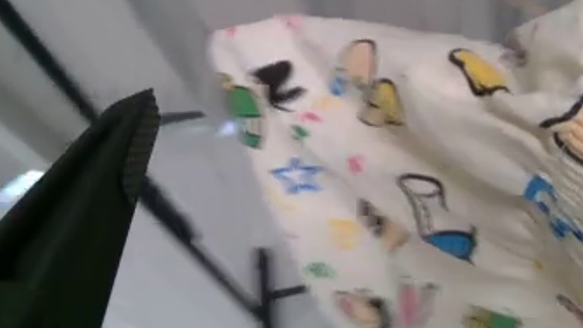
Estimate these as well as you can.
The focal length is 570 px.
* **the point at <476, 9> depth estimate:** 145 cm
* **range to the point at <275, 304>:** 138 cm
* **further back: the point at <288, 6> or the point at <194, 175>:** the point at <194, 175>
